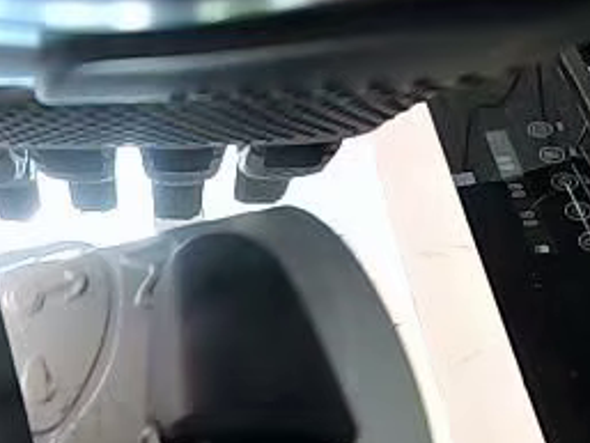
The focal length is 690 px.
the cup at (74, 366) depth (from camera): 8 centimeters
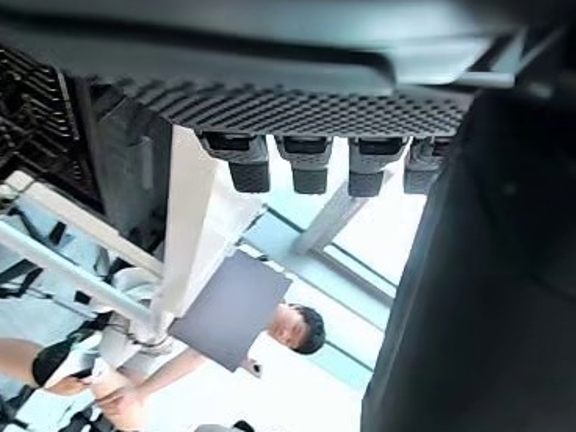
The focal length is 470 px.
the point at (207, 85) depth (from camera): 6 centimeters
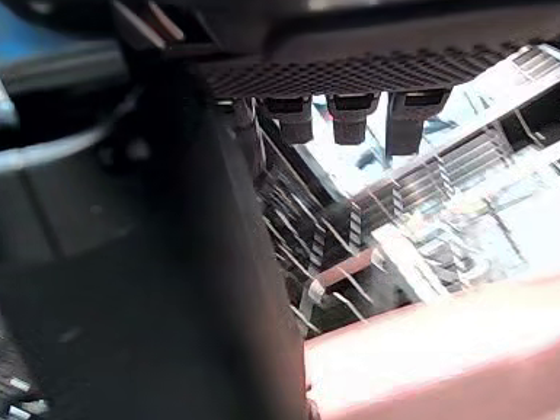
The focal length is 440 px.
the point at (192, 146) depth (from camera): 6 centimeters
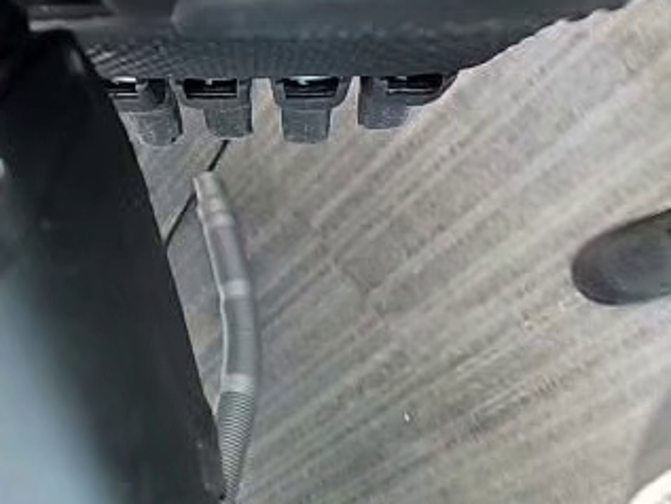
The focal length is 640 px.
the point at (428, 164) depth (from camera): 66 centimeters
